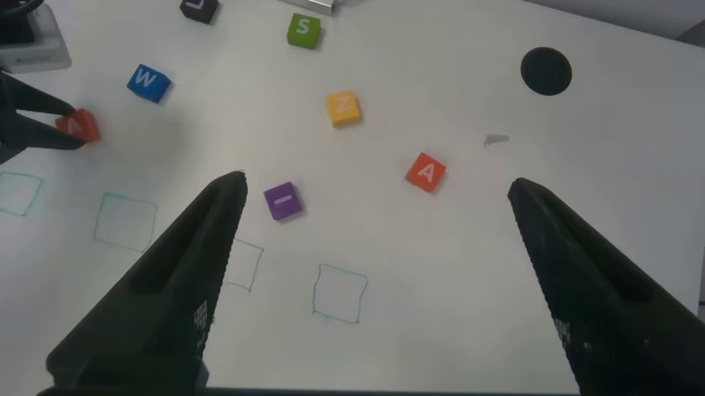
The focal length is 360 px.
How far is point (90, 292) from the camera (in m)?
0.348
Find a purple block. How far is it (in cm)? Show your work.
Location: (282, 198)
Opposite edges: (277, 187), (289, 216)
Span in pixels = √((289 - 277)² + (216 - 187)²) = 31 px
Real span ≈ 3.1 cm
Distance = focal length × real span / span in pixels = 360 × 3.1 / 31 = 36.0 cm
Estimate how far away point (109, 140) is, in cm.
37.3
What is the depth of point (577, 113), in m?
0.397
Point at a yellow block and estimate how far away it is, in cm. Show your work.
Location: (344, 109)
Opposite edges: (339, 93), (347, 124)
Span in pixels = √((347 - 339)² + (124 - 93)²) = 32 px
Real span ≈ 3.4 cm
Distance = focal length × real span / span in pixels = 360 × 3.4 / 32 = 38.2 cm
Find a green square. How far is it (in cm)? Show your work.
Location: (304, 28)
Opposite edges: (289, 27), (319, 34)
Span in pixels = √((319 - 289)² + (34 - 27)²) = 31 px
Real span ≈ 3.3 cm
Distance = focal length × real span / span in pixels = 360 × 3.3 / 31 = 38.3 cm
